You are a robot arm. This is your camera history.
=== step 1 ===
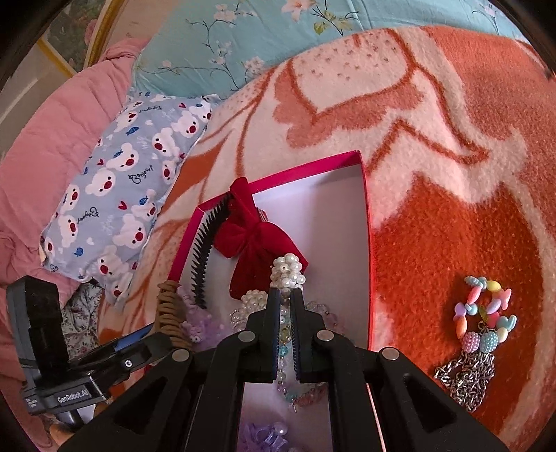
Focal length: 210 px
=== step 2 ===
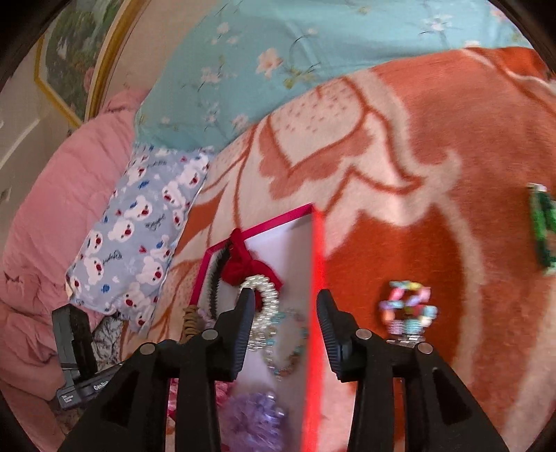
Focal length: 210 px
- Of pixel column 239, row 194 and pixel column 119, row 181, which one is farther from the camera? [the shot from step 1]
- pixel column 119, row 181
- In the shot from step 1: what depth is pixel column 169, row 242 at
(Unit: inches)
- approximately 12.7in
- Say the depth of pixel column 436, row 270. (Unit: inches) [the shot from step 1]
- approximately 4.6in
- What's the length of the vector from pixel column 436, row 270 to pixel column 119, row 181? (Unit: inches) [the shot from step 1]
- approximately 19.6in
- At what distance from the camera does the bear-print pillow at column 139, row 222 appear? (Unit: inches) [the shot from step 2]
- approximately 17.4in
